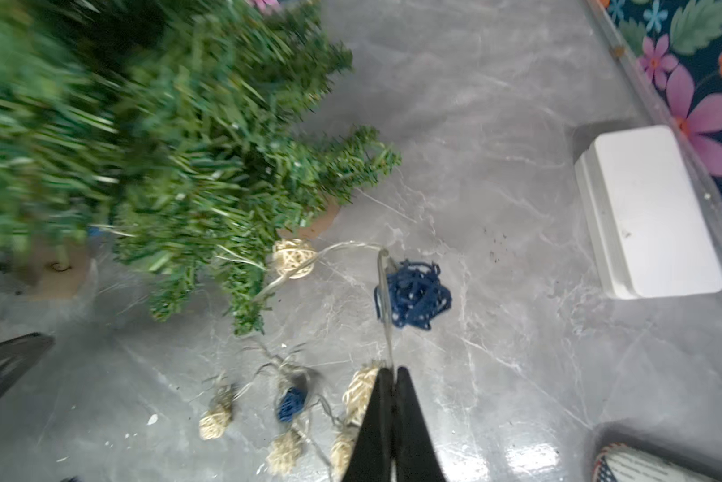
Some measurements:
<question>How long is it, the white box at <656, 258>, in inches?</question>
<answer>5.5 inches</answer>
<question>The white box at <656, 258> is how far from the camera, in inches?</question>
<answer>9.8 inches</answer>
